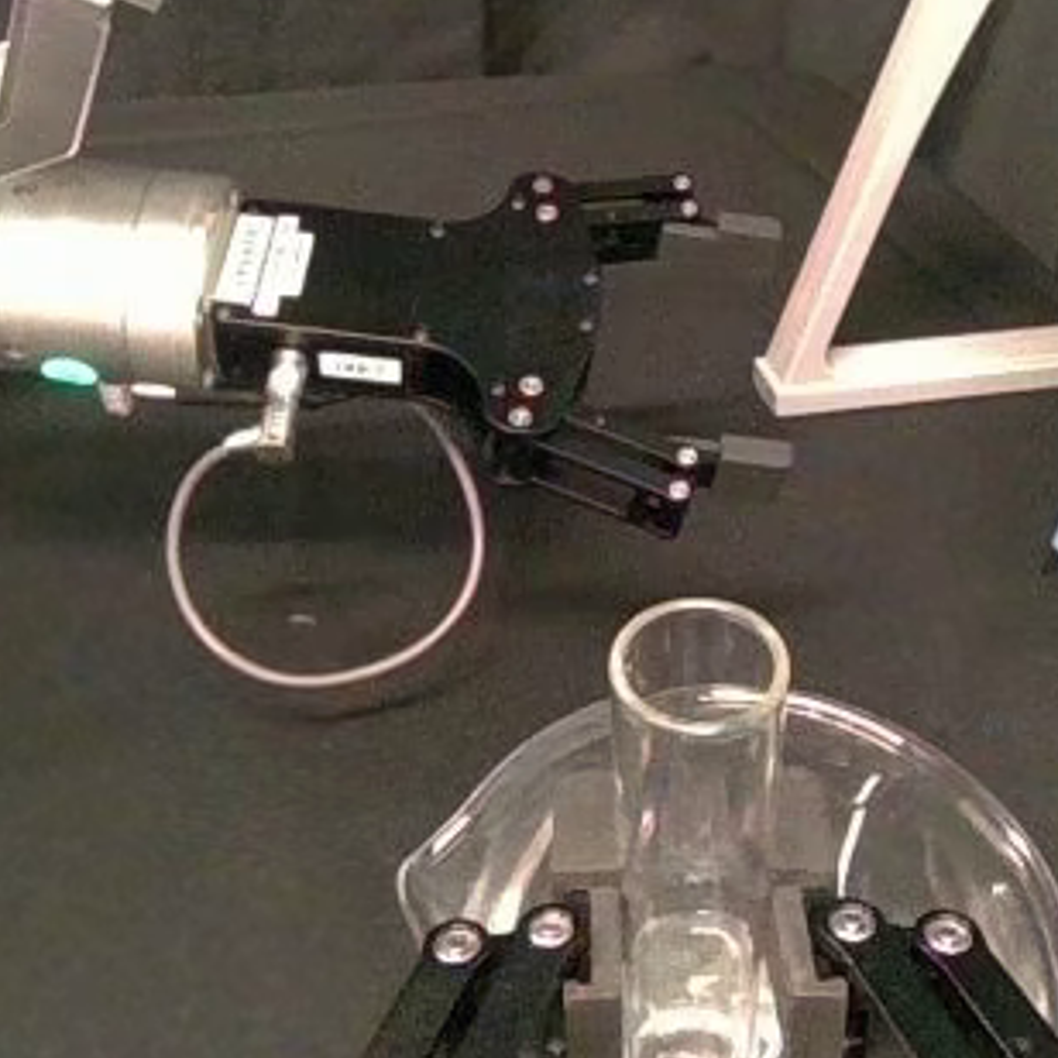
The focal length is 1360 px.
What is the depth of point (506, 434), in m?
0.329
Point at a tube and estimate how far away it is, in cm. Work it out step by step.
Position in the image: (699, 668)
Opposite edges: (626, 843), (767, 843)
Size in the image = 767 - 626 = 141 px
Actual size ≈ 1.5 cm
Depth = focal length × actual size / size in the image = 1360 × 1.5 / 141 = 14.5 cm
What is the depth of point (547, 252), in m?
0.361
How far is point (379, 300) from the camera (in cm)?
34.3
